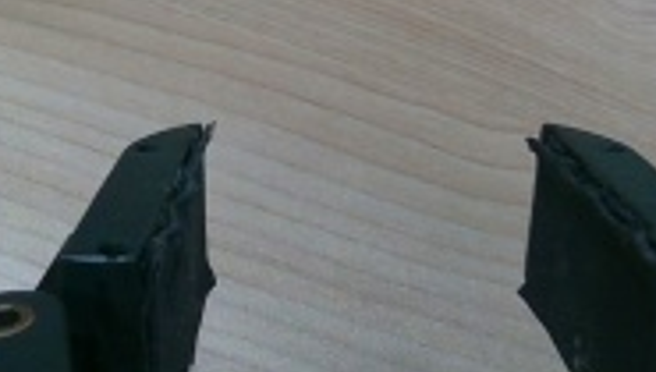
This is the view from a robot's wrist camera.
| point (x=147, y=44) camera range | 17.5 cm |
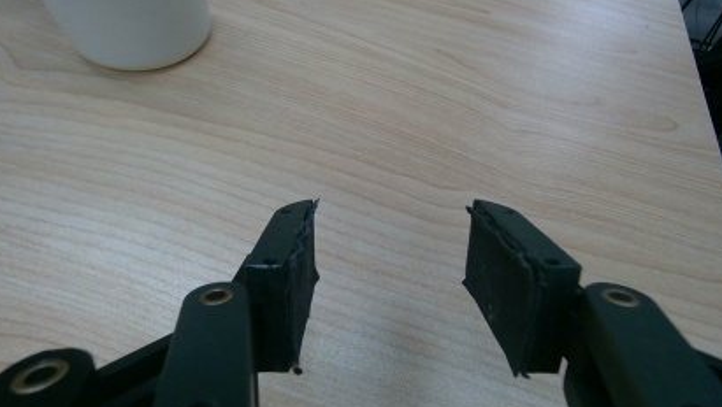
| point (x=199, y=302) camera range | 6.7 cm |
